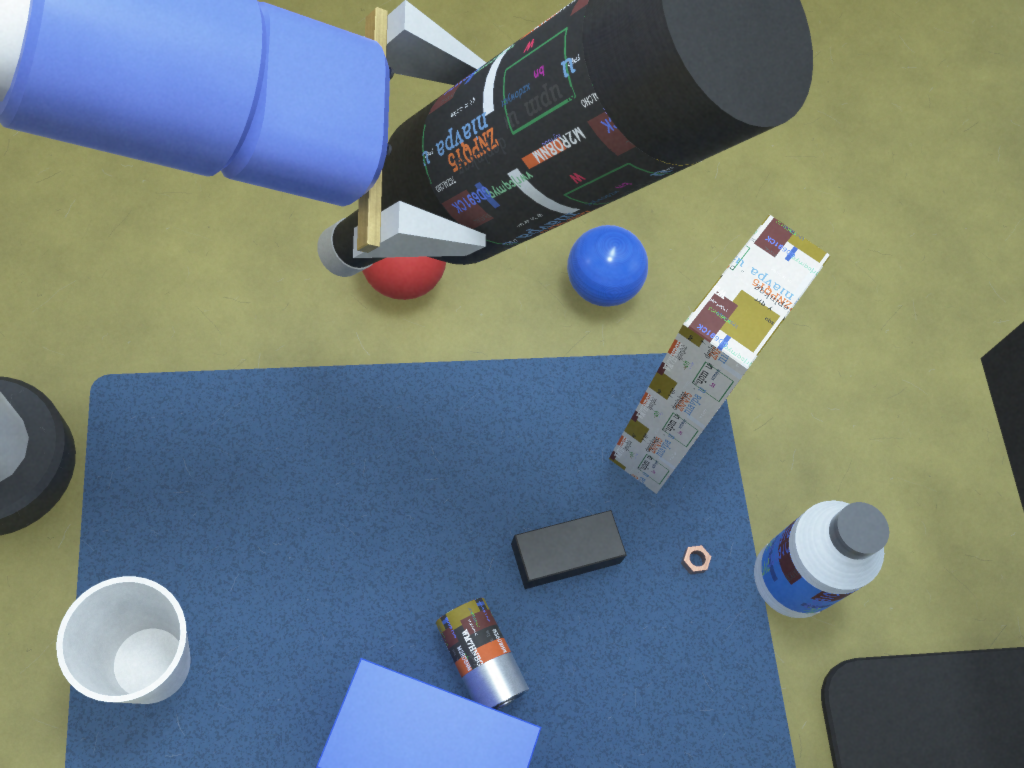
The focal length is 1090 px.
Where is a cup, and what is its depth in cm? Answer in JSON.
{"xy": [125, 642], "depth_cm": 64.4}
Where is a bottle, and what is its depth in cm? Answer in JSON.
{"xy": [590, 115], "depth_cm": 39.1}
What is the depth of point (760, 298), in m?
0.561
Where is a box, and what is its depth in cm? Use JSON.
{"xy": [568, 549], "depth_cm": 67.9}
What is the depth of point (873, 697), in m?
0.676
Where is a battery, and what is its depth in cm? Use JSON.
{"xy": [482, 654], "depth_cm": 63.6}
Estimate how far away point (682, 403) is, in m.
0.612
